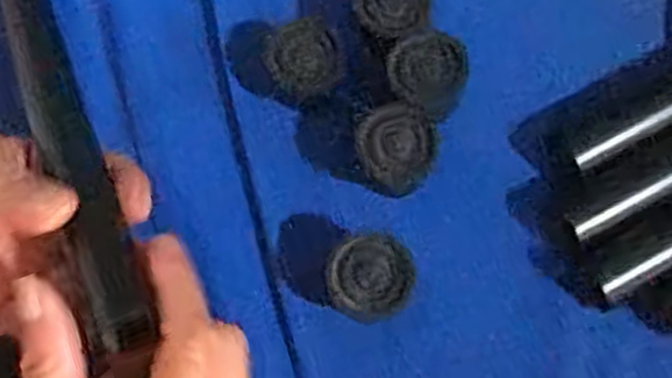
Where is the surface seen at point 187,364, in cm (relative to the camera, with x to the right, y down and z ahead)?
(-5.0, 5.8, 28.0)

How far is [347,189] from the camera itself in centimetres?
38.1

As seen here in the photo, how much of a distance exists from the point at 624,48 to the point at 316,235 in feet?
0.552

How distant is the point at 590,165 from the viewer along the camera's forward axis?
0.370m

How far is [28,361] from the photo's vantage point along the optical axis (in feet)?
0.915

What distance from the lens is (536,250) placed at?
1.194ft

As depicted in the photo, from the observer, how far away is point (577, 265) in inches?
14.15

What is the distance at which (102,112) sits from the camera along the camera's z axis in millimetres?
406

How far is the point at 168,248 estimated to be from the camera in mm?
303

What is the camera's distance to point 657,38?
1.306 feet

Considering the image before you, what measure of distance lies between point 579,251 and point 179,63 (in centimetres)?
20.5

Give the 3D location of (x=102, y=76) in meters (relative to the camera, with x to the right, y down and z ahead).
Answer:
(-0.117, -0.056, 0.408)

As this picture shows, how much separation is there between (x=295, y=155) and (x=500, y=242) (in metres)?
0.098

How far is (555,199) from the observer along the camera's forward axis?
1.210 ft

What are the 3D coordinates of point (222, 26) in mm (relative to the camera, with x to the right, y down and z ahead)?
(-57, -81, 410)
